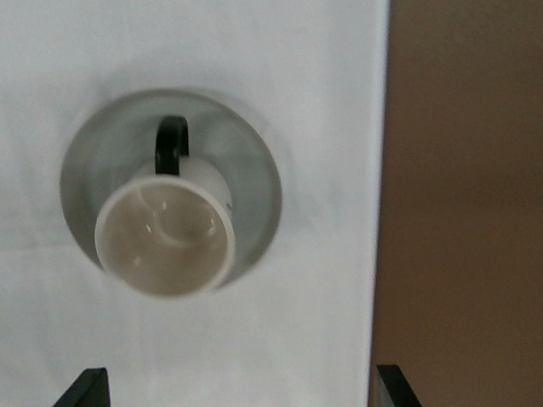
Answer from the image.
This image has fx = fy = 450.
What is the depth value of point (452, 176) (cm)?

40 centimeters

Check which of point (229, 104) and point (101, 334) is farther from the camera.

Point (101, 334)

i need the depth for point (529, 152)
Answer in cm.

39 centimeters

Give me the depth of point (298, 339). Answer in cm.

45 centimeters

